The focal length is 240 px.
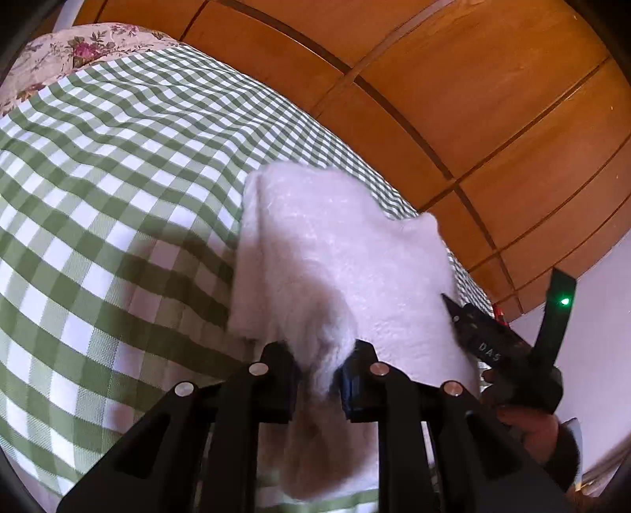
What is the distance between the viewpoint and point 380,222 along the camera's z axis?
20.9cm

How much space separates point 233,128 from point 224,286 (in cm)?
19.9

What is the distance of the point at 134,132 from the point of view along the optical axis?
13.5 cm

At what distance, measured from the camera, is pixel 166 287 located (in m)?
0.107

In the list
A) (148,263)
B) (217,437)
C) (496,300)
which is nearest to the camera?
(217,437)

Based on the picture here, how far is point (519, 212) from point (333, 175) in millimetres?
796

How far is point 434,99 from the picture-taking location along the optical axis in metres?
0.412

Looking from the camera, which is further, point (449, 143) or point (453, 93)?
point (449, 143)

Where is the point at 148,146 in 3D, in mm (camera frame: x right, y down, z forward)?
(-129, -91, 139)

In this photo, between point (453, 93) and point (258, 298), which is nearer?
point (258, 298)

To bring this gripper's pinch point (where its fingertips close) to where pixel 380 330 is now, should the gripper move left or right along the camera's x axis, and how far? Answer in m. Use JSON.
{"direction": "right", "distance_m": 0.038}

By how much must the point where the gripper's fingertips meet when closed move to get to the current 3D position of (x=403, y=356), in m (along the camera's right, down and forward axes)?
(0.053, 0.020, 0.001)

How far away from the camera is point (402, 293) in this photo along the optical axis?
16.3 centimetres

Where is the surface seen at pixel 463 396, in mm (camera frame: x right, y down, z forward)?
(46, 41, 57)

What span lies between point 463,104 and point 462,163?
167 millimetres

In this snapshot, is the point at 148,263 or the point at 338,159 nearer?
the point at 148,263

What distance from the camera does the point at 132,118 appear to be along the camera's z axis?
0.145 metres

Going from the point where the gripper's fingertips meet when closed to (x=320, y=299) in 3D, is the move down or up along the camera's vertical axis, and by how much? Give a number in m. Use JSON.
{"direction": "up", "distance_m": 0.021}

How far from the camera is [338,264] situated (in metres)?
0.134

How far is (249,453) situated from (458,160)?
693mm

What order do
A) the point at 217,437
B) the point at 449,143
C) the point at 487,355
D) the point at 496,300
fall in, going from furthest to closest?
the point at 496,300, the point at 449,143, the point at 487,355, the point at 217,437

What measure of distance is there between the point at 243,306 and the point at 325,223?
67 mm

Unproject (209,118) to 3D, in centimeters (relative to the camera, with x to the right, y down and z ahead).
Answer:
(-11.8, -16.2, 21.6)

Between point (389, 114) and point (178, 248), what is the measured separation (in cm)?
53.8

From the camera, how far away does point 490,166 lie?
50.5cm

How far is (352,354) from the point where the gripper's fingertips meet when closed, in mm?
46

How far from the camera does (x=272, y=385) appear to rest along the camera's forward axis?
7.2 centimetres
